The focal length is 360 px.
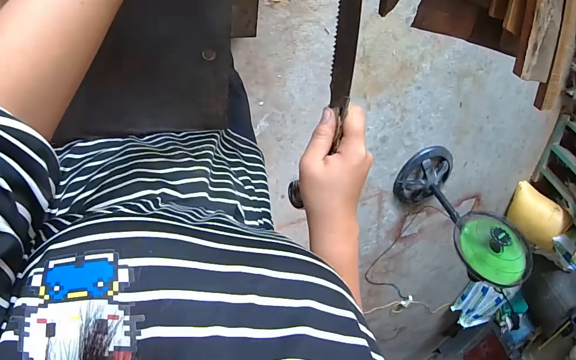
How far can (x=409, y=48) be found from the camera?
1.432m

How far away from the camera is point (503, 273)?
146.8 centimetres

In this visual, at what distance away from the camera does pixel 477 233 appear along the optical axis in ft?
4.781

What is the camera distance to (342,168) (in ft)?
1.108

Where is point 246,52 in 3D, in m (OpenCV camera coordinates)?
(-0.140, -0.461, 1.237)

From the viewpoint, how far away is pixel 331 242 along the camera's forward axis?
0.357m

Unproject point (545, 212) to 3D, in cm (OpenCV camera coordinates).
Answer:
(198.7, 23.5, 219.9)

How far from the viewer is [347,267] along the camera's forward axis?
37.2 cm

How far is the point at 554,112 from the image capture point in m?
2.061

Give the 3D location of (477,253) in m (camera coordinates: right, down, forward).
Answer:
(0.935, 0.344, 1.544)

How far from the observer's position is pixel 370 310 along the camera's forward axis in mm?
3085

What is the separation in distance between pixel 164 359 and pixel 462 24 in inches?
20.89

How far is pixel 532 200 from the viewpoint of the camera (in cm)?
230.4
